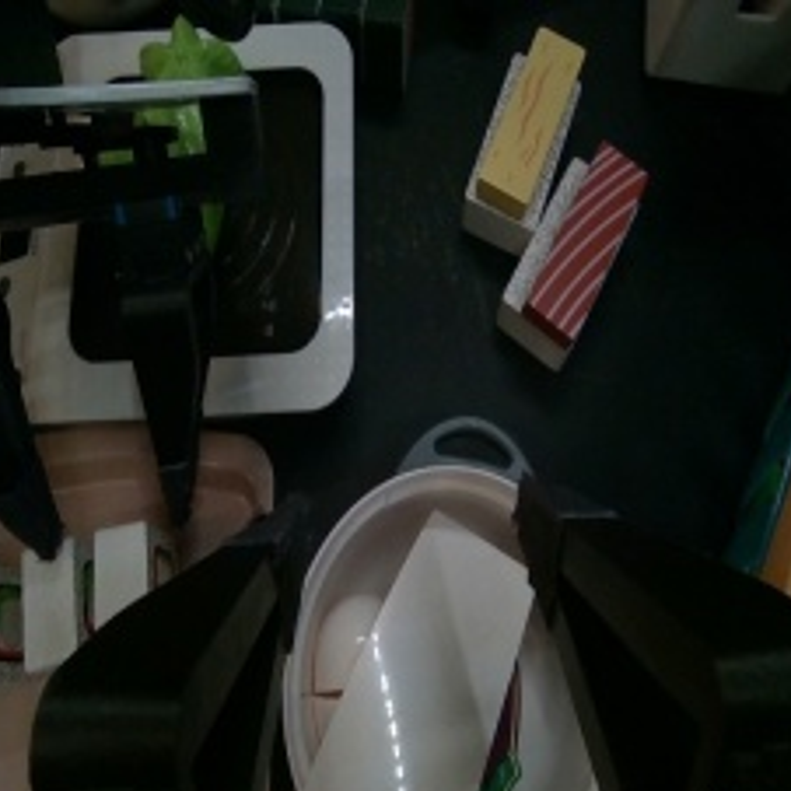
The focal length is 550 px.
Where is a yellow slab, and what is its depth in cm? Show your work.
Position in the image: (512, 169)
Edge pixels: (506, 113), (552, 132)
Span in the image = √((552 − 506)² + (132 − 113)²) = 50 px
Physical span ≈ 2.3 cm
Distance from the camera = focal length × physical span / span in the image = 550 × 2.3 / 50 = 25.3 cm
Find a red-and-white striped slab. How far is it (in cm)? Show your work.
Position in the image: (565, 295)
Edge pixels: (558, 231), (615, 258)
Span in the image = √((615 − 558)² + (258 − 231)²) = 63 px
Physical span ≈ 2.8 cm
Distance from the camera = focal length × physical span / span in the image = 550 × 2.8 / 63 = 24.4 cm
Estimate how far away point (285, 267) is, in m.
0.255
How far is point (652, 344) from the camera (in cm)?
28.0
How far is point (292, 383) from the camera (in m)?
0.242
